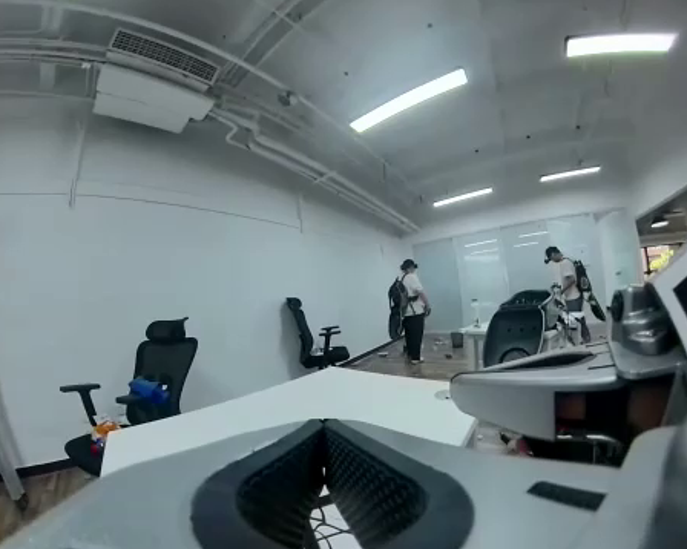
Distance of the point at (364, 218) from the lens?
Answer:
479.7 cm.
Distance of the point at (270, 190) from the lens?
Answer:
295.8 cm.
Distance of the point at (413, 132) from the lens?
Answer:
363.4 cm.
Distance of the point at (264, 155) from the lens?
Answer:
242.7 cm.
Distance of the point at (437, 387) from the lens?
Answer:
58.4 cm.
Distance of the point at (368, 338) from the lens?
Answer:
409.8 cm.
